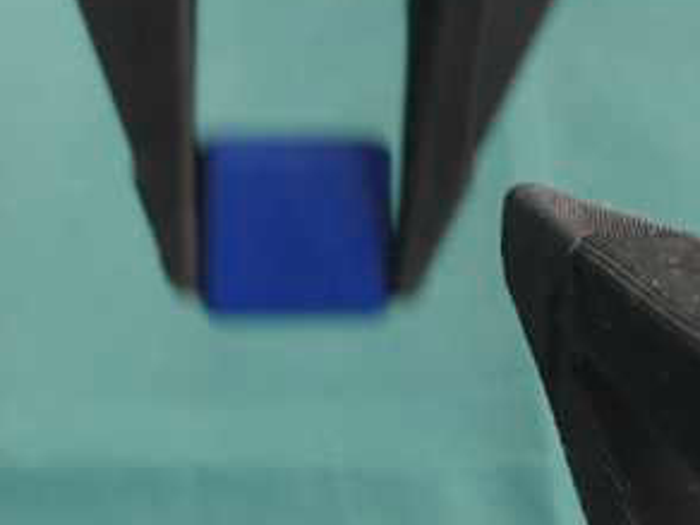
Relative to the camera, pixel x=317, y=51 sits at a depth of fifty-seven centimetres.
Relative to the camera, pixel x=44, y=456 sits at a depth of forty-seven centimetres.
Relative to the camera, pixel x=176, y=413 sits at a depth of forty-eight centimetres.
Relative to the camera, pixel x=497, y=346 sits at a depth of fifty centimetres.
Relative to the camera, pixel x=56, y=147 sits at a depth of fifty-three centimetres.
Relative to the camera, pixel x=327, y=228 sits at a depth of twenty-three centimetres.
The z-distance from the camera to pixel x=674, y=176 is fifty-five centimetres.
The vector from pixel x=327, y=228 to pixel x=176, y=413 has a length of twenty-five centimetres.
